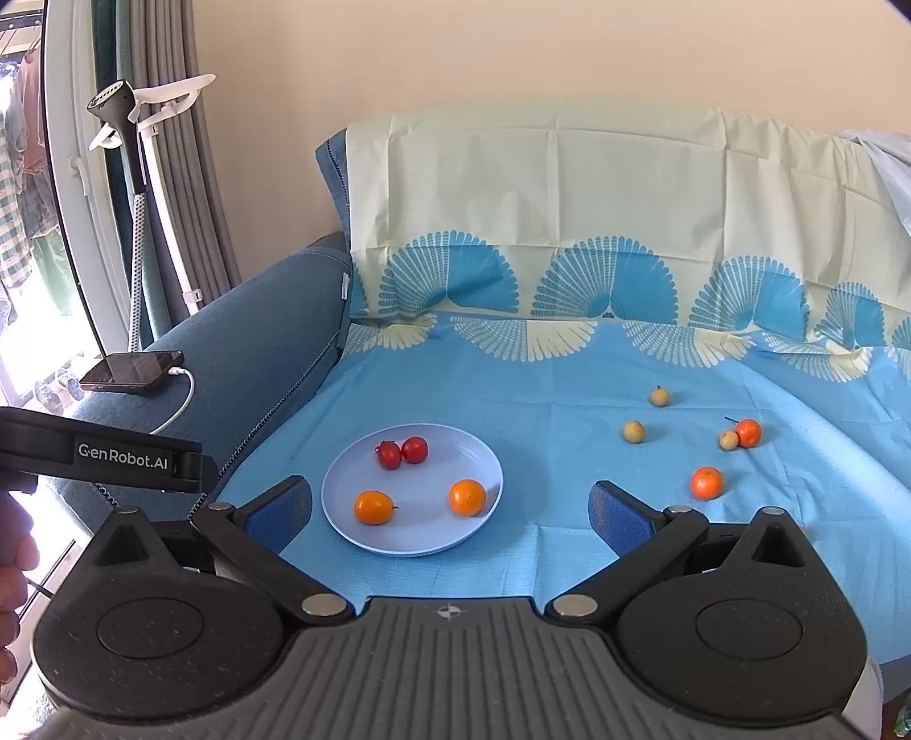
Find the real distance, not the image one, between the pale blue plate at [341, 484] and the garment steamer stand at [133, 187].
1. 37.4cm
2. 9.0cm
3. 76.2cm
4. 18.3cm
3
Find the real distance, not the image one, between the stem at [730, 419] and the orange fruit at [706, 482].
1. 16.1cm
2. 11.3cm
1
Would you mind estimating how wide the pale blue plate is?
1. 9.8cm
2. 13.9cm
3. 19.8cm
3
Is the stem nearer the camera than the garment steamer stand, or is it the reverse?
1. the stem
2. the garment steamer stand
1
